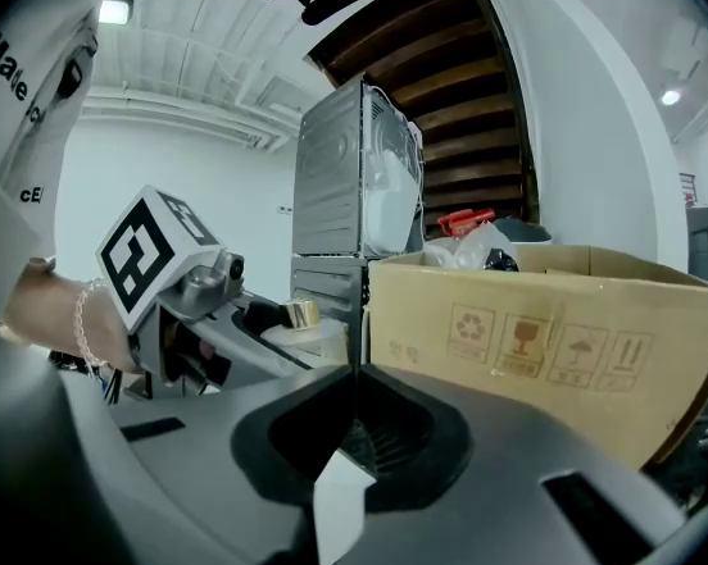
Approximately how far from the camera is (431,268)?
23.6 centimetres

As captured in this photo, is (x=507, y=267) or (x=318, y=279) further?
(x=318, y=279)

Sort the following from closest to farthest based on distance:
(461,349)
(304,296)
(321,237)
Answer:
(461,349) < (321,237) < (304,296)

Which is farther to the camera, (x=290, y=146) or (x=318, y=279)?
(x=290, y=146)

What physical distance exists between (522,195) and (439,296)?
1.976m

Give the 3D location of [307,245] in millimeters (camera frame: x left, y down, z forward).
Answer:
(224, -176, 901)

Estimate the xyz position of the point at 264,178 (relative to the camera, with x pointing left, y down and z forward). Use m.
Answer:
(1.144, -1.310, 2.159)

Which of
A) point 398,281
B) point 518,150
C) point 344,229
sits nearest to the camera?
point 398,281

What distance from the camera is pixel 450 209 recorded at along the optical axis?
1931 mm

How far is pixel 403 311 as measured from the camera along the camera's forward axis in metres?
0.275

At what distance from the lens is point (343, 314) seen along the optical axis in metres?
0.765

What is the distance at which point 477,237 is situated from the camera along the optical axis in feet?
1.310

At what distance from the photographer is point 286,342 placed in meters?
0.123

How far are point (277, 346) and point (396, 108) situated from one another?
117.4 centimetres

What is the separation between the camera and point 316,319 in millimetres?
144

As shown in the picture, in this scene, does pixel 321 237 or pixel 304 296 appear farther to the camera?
pixel 304 296

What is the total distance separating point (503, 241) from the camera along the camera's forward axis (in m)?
0.388

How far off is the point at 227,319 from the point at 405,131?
1.142 m

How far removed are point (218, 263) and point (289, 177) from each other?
109.11 inches

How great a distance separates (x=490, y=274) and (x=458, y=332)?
0.079 m

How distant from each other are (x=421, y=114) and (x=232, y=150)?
82.67 inches

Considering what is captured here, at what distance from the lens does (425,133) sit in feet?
4.328

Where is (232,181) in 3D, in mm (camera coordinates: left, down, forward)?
(1430, -1170, 1899)
